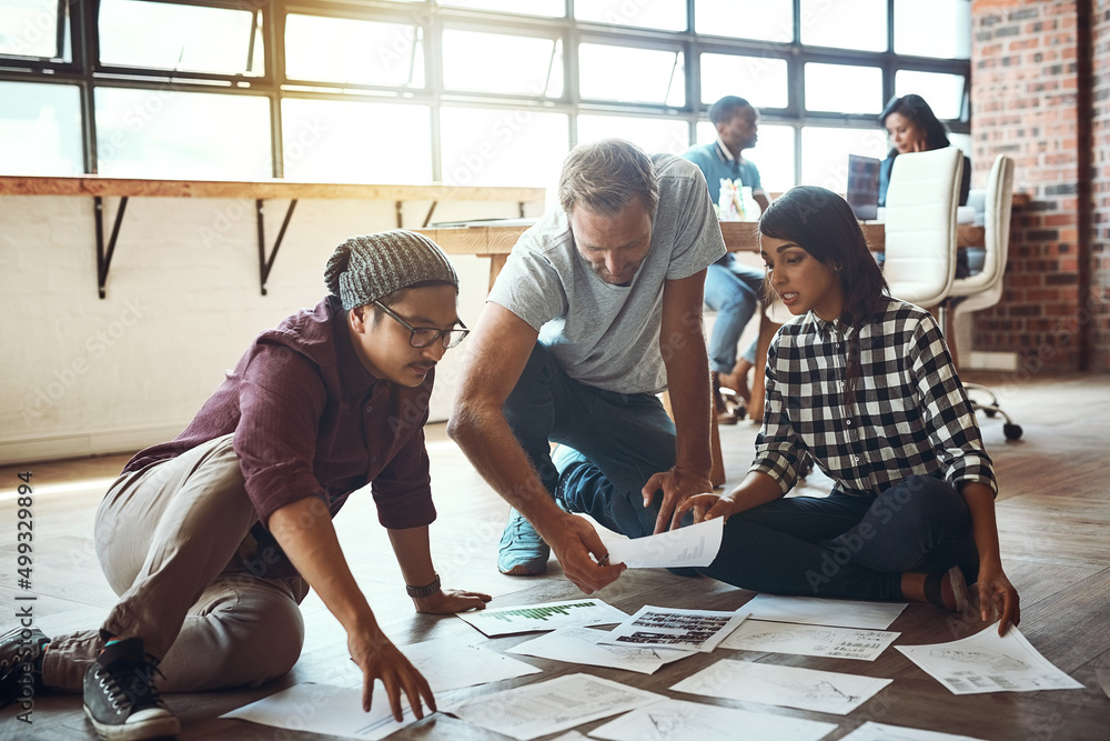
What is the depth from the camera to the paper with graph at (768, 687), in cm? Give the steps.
Opposite edges: (672, 689), (891, 680)
Actual span across the line of sight ~ 30.6 cm
Span in the image = sqrt((891 - 672)**2 + (689 - 680)**2) = 219 px
Focal length ~ 1040 px
Depth = focal length * actual span / span in the image = 1040 * 30.6 / 219 = 145.3 cm
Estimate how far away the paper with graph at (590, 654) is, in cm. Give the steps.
Opposite edges: (508, 650), (695, 652)
Actual span across the line of sight ~ 29.3 cm
Span in the image = sqrt((695 - 508)**2 + (652 - 650)**2) = 187 px
Depth = focal length * actual span / span in the image = 1040 * 29.3 / 187 = 163.0 cm
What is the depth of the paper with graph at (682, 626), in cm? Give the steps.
Opposite edges: (599, 642), (747, 615)
Actual span across the line of sight ~ 25.2 cm
Span in the image = sqrt((747 - 599)**2 + (642 - 615)**2) = 150 px
Depth = focal length * actual span / span in the image = 1040 * 25.2 / 150 = 174.7 cm
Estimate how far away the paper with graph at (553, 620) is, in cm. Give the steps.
Opposite edges: (471, 625), (618, 609)
Actual span across the line of sight ~ 26.3 cm
Span in the image = sqrt((618 - 471)**2 + (625 - 609)**2) = 148 px
Depth = focal length * actual span / span in the image = 1040 * 26.3 / 148 = 184.8 cm
